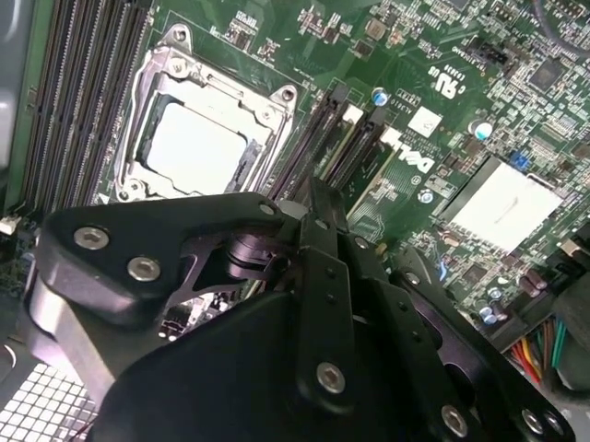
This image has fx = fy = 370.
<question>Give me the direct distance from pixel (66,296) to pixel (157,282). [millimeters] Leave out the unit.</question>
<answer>17</answer>
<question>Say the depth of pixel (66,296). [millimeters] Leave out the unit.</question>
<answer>69</answer>
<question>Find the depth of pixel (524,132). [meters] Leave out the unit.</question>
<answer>0.184</answer>
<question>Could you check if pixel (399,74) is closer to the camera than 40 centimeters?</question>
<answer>Yes</answer>
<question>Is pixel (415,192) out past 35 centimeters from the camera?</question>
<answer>No</answer>
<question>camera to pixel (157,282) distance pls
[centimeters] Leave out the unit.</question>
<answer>7.1</answer>
